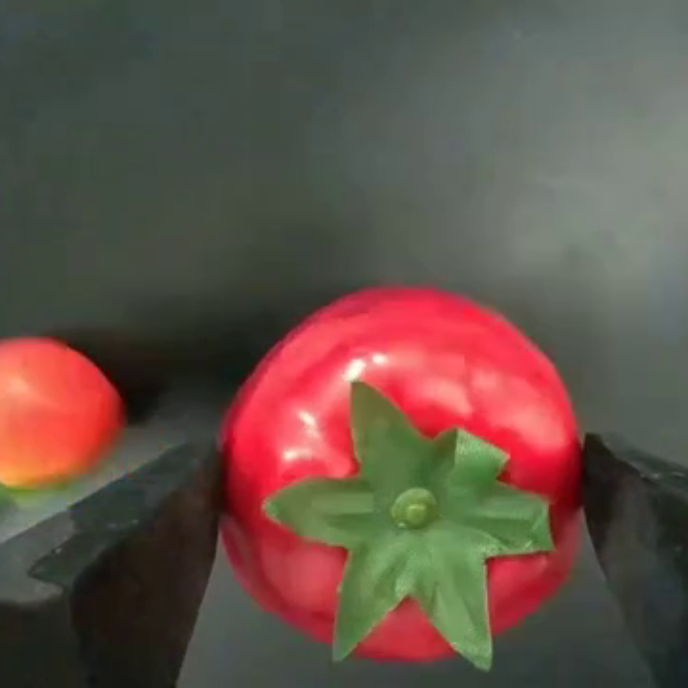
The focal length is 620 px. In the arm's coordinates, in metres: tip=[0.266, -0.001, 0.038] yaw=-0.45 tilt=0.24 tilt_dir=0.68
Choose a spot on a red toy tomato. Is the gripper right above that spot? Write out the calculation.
Red toy tomato: at (400, 440)
Where the gripper would land: (404, 458)
Gap right in the picture ≈ -0.004 m
Gap up in the picture ≈ 0.008 m
Picture right, in the arm's axes = (cos(yaw), sin(yaw)) = (cos(-0.45), sin(-0.45)) = (0.900, -0.435)
Picture up, in the arm's axes = (-sin(yaw), cos(yaw)) = (0.435, 0.900)
Move = gap right * picture right + gap up * picture up = -0.004 * (0.900, -0.435) + 0.008 * (0.435, 0.900) = (0.000, 0.009) m
New position = tip + move = (0.266, -0.001) + (0.000, 0.009) = (0.266, 0.008) m
Distance to move = sqrt(0.000^2 + 0.009^2) = 0.009 m
Lined up (within 0.02 m)? 0.009 < 0.02, so yes
